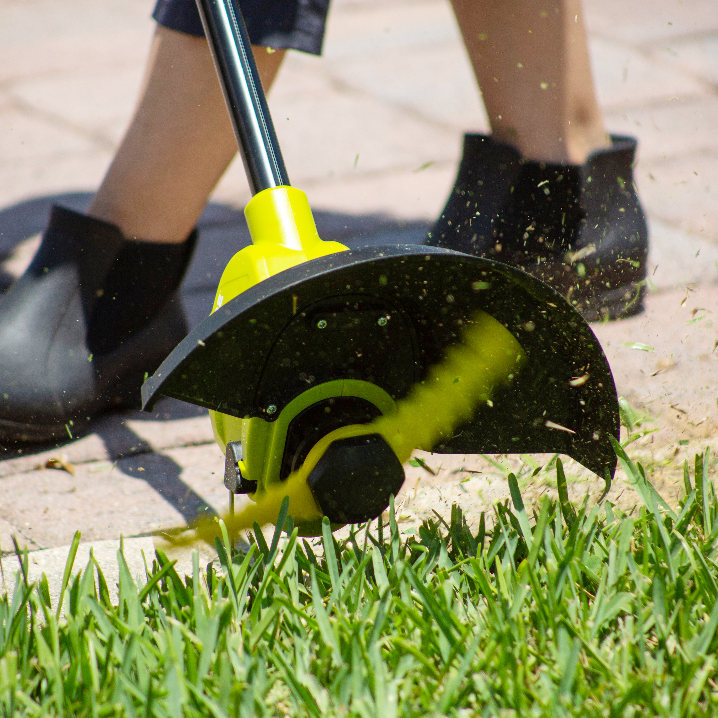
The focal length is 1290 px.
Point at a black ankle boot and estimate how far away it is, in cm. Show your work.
Location: (553, 222)
Endpoints: (457, 182), (644, 261)
Size in pixels = sqrt((644 - 457)**2 + (261 - 182)**2) = 203 px
Real size ~ 16.3 cm
Depth = focal length * real size / size in pixels = 1290 * 16.3 / 203 = 103.6 cm
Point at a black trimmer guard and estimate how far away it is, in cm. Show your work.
Location: (404, 349)
Endpoints: (192, 331), (609, 370)
Size in pixels = sqrt((609 - 192)**2 + (370 - 331)**2) = 419 px
Real size ~ 23.0 cm
Depth = focal length * real size / size in pixels = 1290 * 23.0 / 419 = 70.8 cm
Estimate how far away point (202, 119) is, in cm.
97.5
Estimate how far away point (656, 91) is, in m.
1.54
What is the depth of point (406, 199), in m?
1.32
